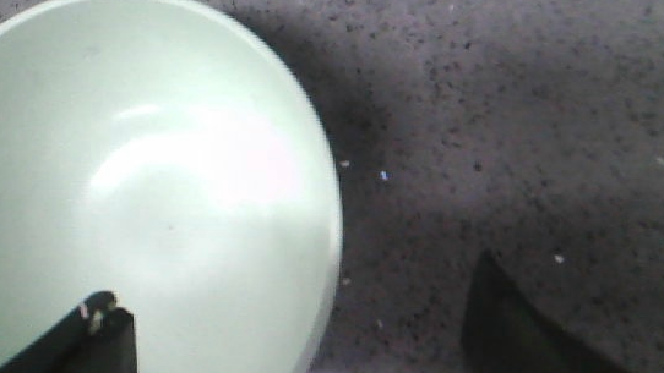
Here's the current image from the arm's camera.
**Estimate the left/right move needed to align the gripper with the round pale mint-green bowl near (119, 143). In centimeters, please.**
Left 6.3 centimeters

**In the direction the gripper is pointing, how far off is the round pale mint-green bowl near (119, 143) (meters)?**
Approximately 0.111 meters

